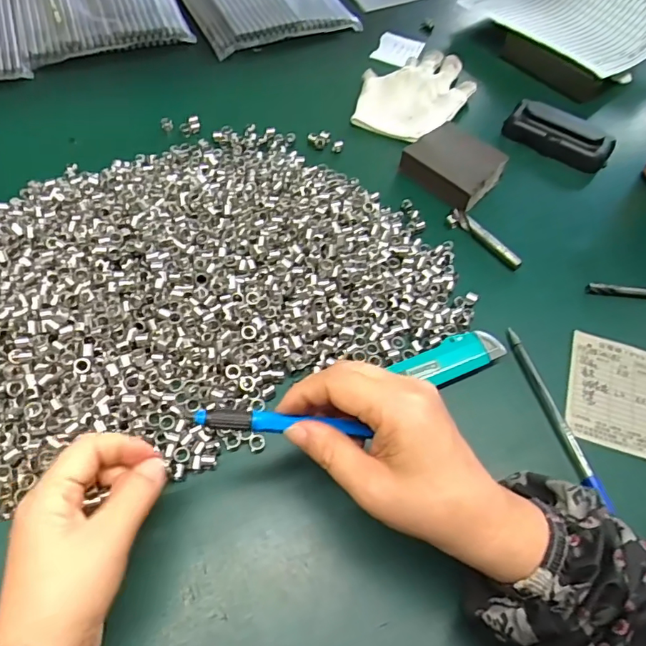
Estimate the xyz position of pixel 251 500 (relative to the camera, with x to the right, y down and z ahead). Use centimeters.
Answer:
(-4.6, 11.3, 31.9)

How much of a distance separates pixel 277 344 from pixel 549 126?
0.366 m

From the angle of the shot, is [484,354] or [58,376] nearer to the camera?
[58,376]

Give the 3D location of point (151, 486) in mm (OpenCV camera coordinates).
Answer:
(-90, 85, 261)

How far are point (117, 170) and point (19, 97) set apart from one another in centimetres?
18.1

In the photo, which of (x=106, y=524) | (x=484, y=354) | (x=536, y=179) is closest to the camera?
(x=106, y=524)

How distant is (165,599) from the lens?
0.938 ft

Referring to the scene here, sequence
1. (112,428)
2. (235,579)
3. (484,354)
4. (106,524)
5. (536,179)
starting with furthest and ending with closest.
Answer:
(536,179)
(484,354)
(112,428)
(235,579)
(106,524)

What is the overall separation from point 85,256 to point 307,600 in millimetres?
286

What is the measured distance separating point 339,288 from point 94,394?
0.191 m

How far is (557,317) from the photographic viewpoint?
1.325 ft

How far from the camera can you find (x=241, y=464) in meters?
0.331

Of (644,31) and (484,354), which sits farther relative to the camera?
(644,31)

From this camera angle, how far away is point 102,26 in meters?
0.577

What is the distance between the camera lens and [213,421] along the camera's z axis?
0.250 metres

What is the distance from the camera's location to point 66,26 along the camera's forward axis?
57.1cm

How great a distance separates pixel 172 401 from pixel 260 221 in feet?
0.542

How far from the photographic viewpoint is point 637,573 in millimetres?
233

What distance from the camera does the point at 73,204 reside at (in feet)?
1.389

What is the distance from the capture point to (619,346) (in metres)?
0.394

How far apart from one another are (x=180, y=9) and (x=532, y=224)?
1.608 ft

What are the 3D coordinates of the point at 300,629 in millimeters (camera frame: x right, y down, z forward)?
(-13, 173, 282)
